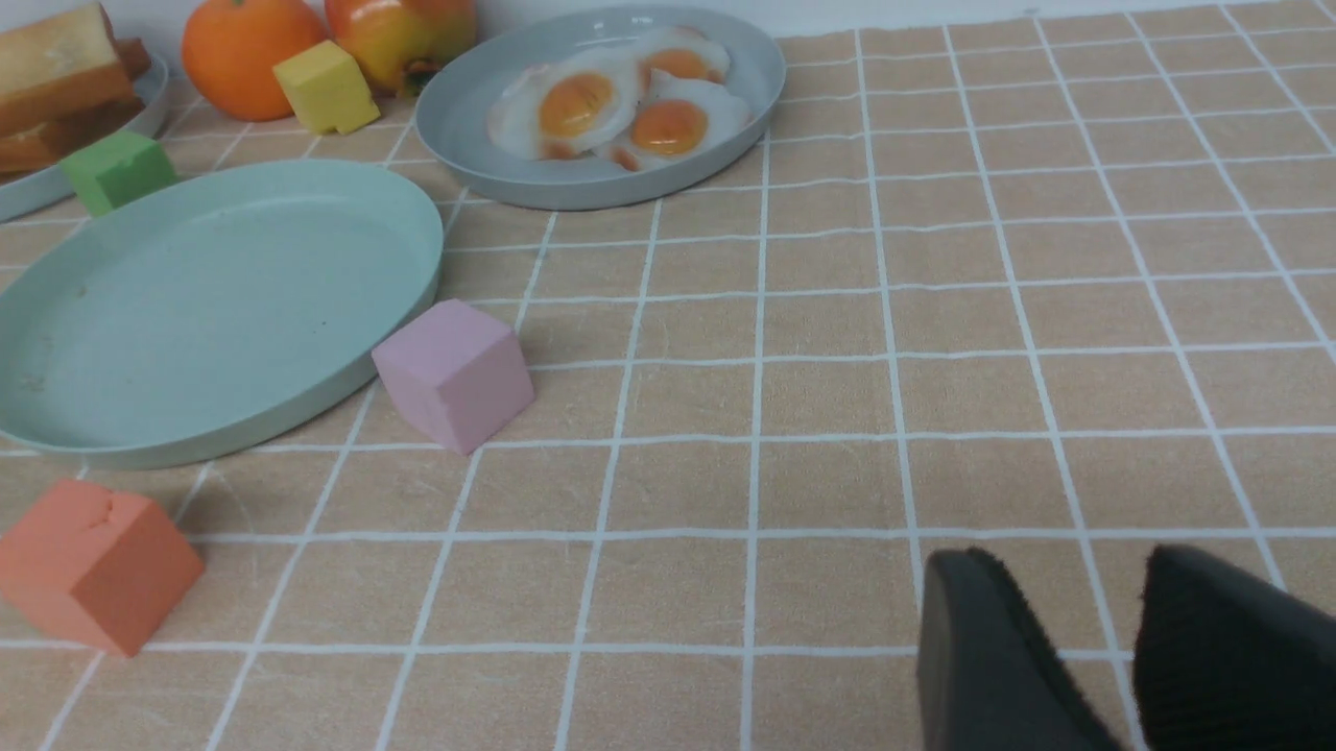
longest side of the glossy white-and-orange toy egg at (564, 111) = 0.088 m
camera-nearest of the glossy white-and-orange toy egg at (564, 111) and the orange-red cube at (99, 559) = The orange-red cube
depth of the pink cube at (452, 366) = 0.308 m
